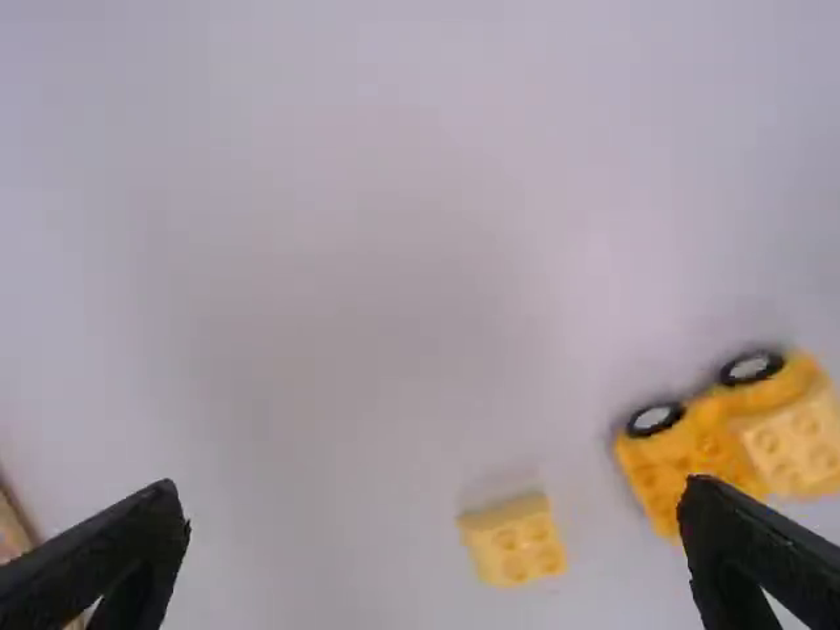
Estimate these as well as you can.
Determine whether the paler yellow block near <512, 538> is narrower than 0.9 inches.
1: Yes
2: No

2

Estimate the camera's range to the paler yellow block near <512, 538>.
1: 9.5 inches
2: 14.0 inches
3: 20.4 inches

1

